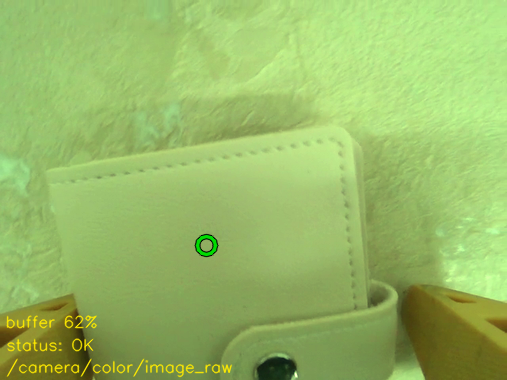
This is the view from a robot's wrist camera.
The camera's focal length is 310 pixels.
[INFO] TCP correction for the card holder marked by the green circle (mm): 10 to the left and 31 up
